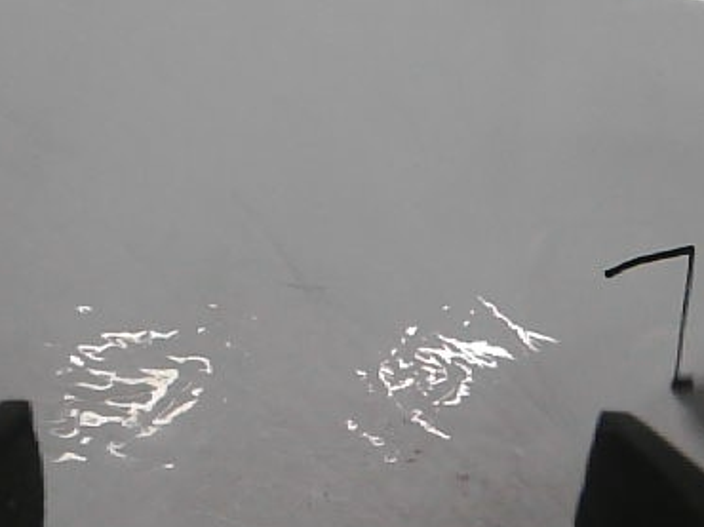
Compute the depth of the surface at (x=619, y=134) in camera coordinates.
Answer:
0.336 meters
Compute the depth of the surface at (x=438, y=421) in camera coordinates.
Answer:
0.290 meters
Compute the depth of the surface at (x=358, y=97) in camera coordinates.
Answer:
0.283 meters
Compute the depth of the surface at (x=425, y=508) in camera coordinates.
Answer:
0.286 meters
